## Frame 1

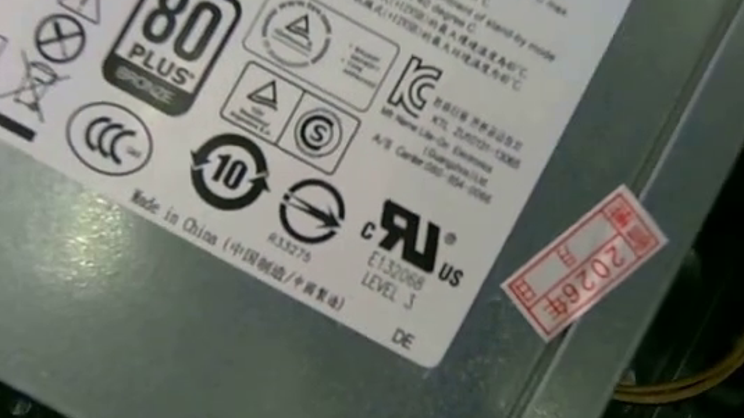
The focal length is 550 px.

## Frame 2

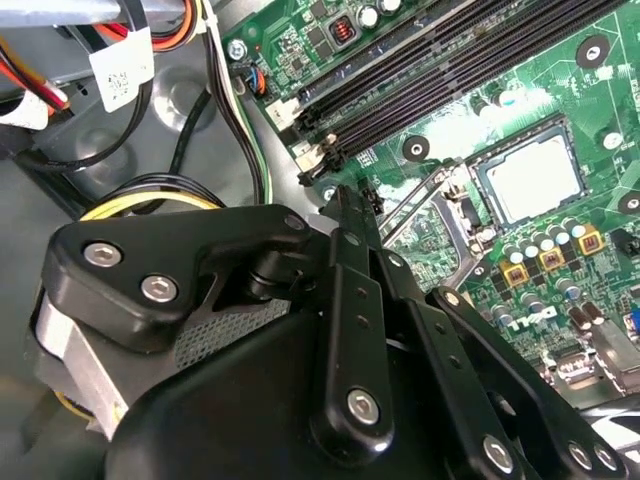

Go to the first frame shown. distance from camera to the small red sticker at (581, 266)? 2.0 inches
